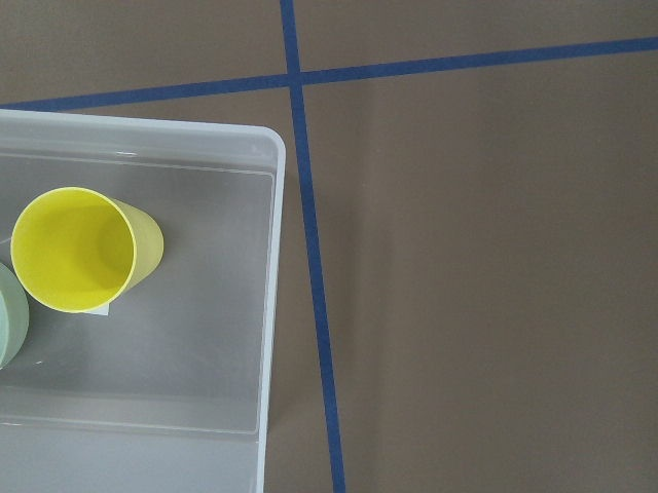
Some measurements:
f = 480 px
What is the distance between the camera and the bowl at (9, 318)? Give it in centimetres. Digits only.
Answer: 34.1
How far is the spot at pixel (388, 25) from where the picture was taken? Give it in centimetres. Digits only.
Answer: 36.6
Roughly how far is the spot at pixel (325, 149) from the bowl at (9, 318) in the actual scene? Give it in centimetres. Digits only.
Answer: 26.1
